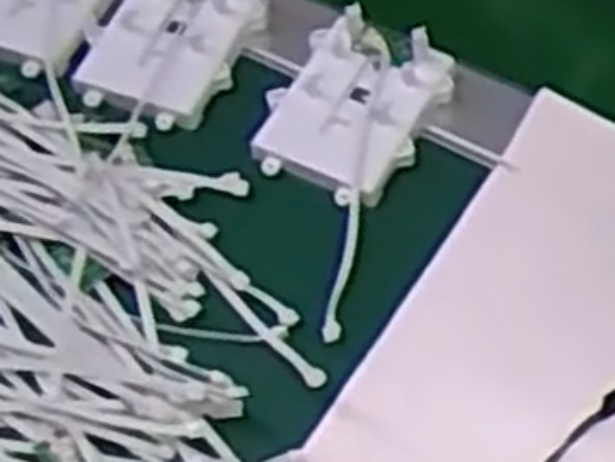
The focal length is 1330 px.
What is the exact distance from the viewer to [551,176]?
0.564 m

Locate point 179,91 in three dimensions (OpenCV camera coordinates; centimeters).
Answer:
(-5.6, -6.2, 59.2)

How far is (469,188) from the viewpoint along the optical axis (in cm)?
56.8

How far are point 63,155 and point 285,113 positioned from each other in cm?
9.5

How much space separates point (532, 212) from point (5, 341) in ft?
0.719

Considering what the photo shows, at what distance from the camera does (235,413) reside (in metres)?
0.507

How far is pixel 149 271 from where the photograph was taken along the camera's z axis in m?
0.541

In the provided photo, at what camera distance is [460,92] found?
0.590 m

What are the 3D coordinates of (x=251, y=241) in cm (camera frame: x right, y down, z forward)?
(-2.3, 0.4, 55.2)

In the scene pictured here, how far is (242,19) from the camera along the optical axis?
61.1cm

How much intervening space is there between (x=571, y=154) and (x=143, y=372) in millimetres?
203

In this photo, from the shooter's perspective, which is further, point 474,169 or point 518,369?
point 474,169

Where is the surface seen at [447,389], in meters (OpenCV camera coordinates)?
(0.054, 0.062, 0.519)

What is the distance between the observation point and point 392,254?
1.788 feet

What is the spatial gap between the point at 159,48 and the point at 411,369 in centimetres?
19.2

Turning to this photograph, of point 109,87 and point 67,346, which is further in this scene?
point 109,87

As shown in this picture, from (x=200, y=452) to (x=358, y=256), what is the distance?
10.3 cm

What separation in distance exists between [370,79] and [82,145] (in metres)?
0.127

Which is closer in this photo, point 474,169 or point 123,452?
point 123,452

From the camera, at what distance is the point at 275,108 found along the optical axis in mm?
583

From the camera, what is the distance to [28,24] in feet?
2.019
